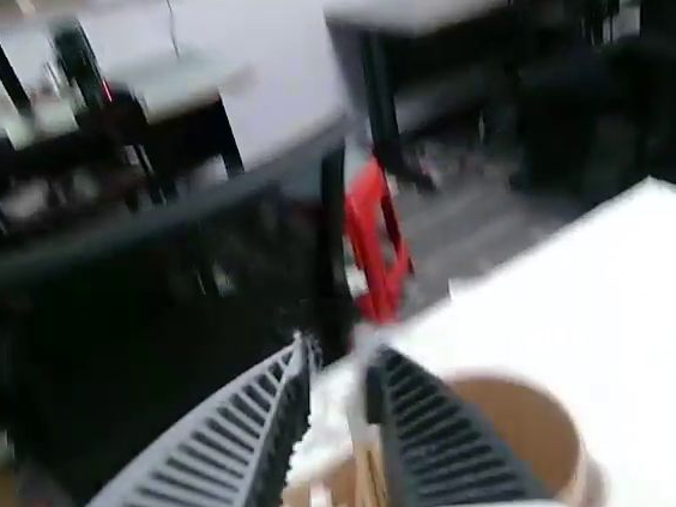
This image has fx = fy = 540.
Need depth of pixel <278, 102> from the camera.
The camera is 2.2 metres from pixel <278, 102>.
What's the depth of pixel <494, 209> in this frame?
Depth: 2.1 metres.
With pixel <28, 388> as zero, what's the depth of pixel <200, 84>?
I'd say 1.1 metres.
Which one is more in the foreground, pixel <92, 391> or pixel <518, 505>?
Looks like pixel <518, 505>.
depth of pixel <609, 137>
Estimated at 1.8 metres.
